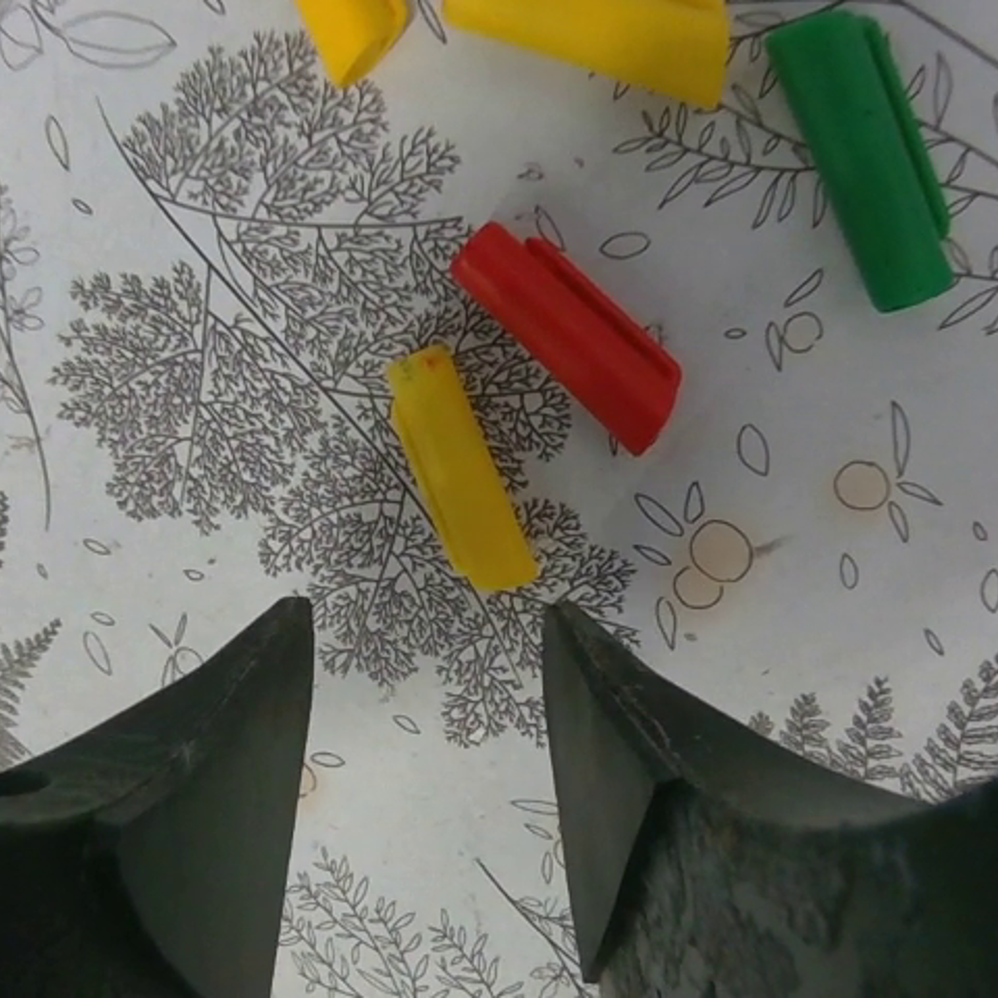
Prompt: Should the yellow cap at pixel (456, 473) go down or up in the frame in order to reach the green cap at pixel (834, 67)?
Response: up

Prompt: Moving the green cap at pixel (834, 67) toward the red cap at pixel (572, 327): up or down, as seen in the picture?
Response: down

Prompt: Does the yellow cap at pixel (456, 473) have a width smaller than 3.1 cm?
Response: yes

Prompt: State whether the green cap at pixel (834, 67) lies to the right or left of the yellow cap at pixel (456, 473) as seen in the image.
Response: right

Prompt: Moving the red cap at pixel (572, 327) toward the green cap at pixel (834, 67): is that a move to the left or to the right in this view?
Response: right

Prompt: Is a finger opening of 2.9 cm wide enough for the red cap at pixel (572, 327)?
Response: yes

